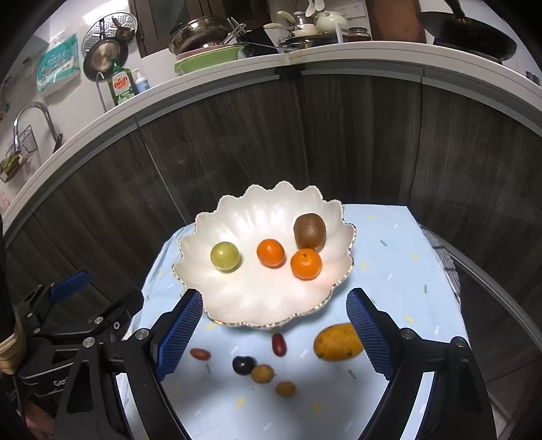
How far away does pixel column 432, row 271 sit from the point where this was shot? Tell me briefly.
10.4 inches, roughly.

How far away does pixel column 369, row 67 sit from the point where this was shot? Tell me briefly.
11.3 inches, roughly.

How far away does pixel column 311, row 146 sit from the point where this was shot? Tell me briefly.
24.4 inches, roughly.

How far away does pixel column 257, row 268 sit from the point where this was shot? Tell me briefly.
13.7 inches, roughly.

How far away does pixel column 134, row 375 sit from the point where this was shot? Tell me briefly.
1.8 inches, roughly.

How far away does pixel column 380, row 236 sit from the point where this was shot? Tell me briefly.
13.7 inches, roughly.

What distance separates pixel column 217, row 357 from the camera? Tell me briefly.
Pixel column 217, row 357 sits about 9.9 inches away.

